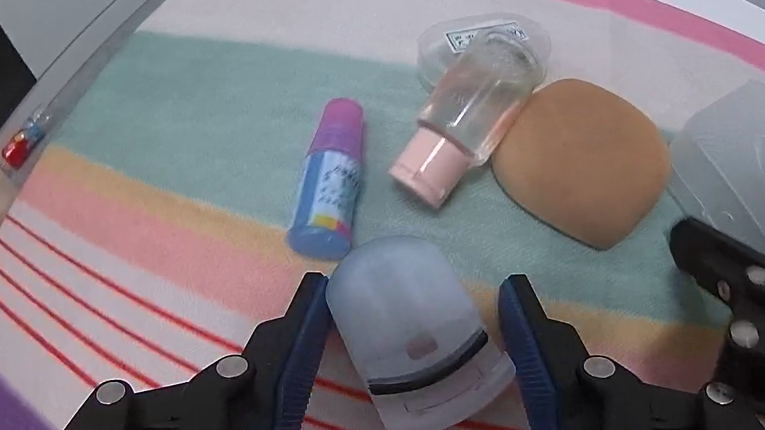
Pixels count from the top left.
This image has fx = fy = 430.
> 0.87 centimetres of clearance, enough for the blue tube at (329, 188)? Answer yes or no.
No
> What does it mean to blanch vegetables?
Boil briefly, then chill in ice water.
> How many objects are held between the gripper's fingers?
There is one object between the gripper's fingers.
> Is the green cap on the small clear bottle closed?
The cap is pink, not green.
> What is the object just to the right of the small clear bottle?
It is a flat tan pad with rounded edges that looks like a makeup sponge.
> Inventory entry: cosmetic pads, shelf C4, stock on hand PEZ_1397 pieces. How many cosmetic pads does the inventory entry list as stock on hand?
The entry lists PEZ_1397 pieces in stock.
